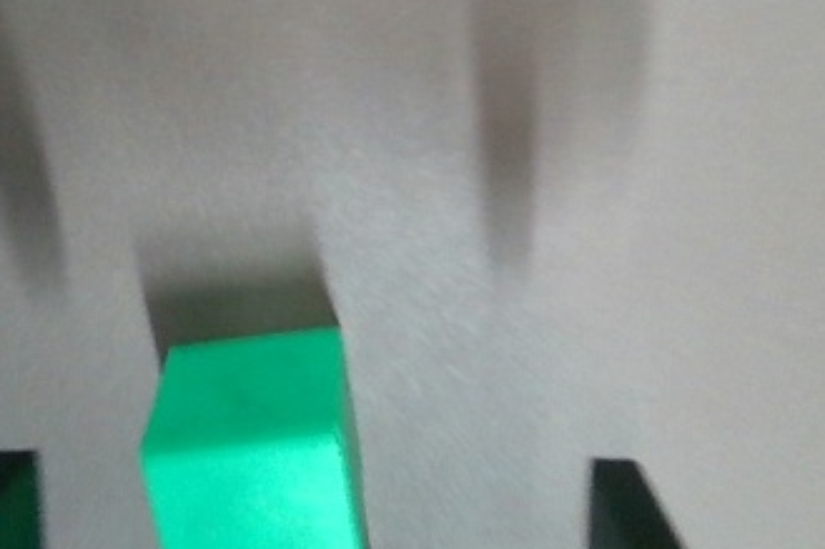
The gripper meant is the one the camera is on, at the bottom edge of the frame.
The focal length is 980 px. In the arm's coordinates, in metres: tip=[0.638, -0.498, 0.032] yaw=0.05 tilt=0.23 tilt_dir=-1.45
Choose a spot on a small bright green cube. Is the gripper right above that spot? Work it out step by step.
Small bright green cube: pixel (252, 497)
Where the gripper would land: (315, 521)
Gap right in the picture ≈ -0.011 m
Gap up in the picture ≈ 0.006 m
Picture right, in the arm's axes = (cos(yaw), sin(yaw)) = (cos(0.05), sin(0.05)) = (0.999, 0.050)
Picture up, in the arm's axes = (-sin(yaw), cos(yaw)) = (-0.050, 0.999)
Move = gap right × picture right + gap up × picture up = -0.011 × (0.999, 0.050) + 0.006 × (-0.050, 0.999) = (-0.011, 0.005) m
Target = tip + move = (0.638, -0.498) + (-0.011, 0.005) = (0.627, -0.493) m
Distance to move = √((-0.011)² + 0.005²) = 0.012 m
Lined up (within 0.02 m)? 0.012 < 0.02, so yes
